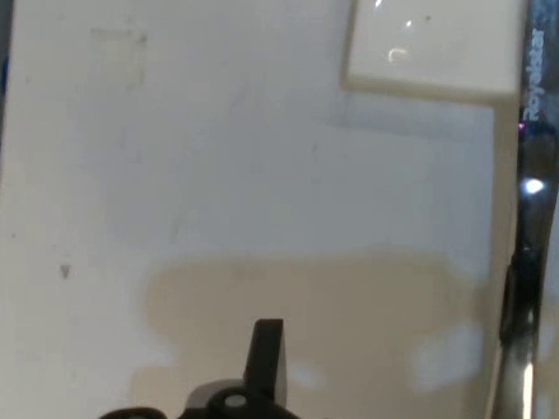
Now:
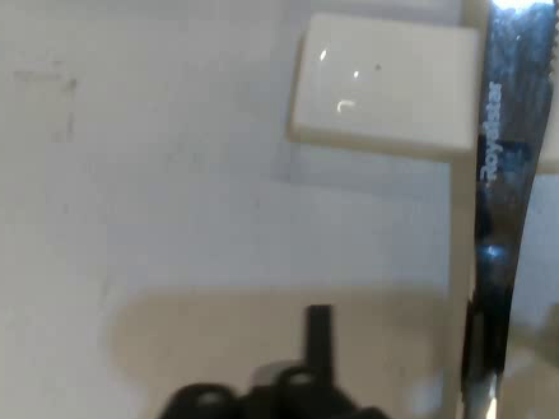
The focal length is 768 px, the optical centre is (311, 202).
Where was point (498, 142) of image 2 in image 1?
[540, 85]
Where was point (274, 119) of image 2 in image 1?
[329, 69]
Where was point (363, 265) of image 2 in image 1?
[412, 203]
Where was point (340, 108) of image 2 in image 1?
[391, 56]
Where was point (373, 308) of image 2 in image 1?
[422, 242]
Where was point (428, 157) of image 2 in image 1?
[473, 102]
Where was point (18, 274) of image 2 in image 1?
[97, 214]
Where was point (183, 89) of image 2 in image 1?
[245, 43]
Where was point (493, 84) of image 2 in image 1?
[536, 31]
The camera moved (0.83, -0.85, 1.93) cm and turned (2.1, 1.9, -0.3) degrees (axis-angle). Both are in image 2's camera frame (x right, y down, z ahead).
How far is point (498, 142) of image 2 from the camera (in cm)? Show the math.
Match in image 1: (540, 85)
Lens distortion: small
Without the rotation = (540, 85) rotated by (-2.1, -1.9, 0.3) degrees = (512, 116)
Disparity in y = 116 - 142 = -26 px
Pixels from centre = 116 - 202 = -86 px
Depth = (focal length · move down - pixels from centre · move ahead) / disparity = (768 · (-0.85) - (-86) · 1.93) / (-26) = (-652.8 - (-165.98)) / (-26) = -486.82 / (-26) = 18.7 cm
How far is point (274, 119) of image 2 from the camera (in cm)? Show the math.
Match in image 1: (329, 69)
Lens distortion: small
Without the rotation = (329, 69) rotated by (-2.1, -1.9, 0.3) degrees = (304, 98)
Disparity in x = 304 - 274 = 30 px
Pixels from centre = 304 - 311 = -7 px
Depth = (focal length · move right - pixels from centre · move ahead) / disparity = (768 · 0.83 - (-7) · 1.93) / 30 = (637.44 - (-13.51)) / 30 = 650.95 / 30 = 21.7 cm
